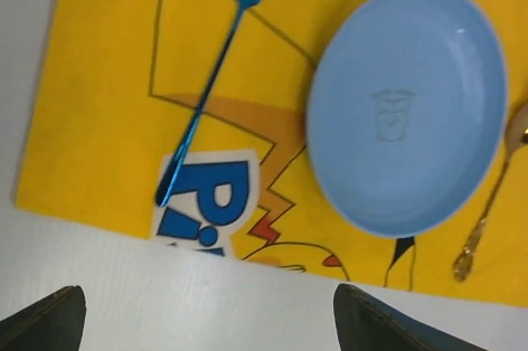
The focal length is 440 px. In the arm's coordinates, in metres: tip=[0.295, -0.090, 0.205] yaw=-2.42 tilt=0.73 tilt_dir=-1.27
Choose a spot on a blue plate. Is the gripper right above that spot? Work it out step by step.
Blue plate: at (408, 97)
Going straight down, the gripper lands at: (121, 216)
Gap right in the image ≈ 0.246 m
Gap up in the image ≈ 0.091 m
Image right, in the arm's axes = (cos(yaw), sin(yaw)) = (cos(-2.42), sin(-2.42)) = (-0.751, -0.661)
Image up, in the arm's axes = (-sin(yaw), cos(yaw)) = (0.661, -0.751)
Move = gap right × image right + gap up × image up = 0.246 × (-0.751, -0.661) + 0.091 × (0.661, -0.751) = (-0.125, -0.231) m
Goal = tip + move = (0.295, -0.090) + (-0.125, -0.231) = (0.170, -0.321) m
Length of the move = √((-0.125)² + (-0.231)²) = 0.263 m
Lined up (within 0.02 m)? 0.263 ≥ 0.02, so no
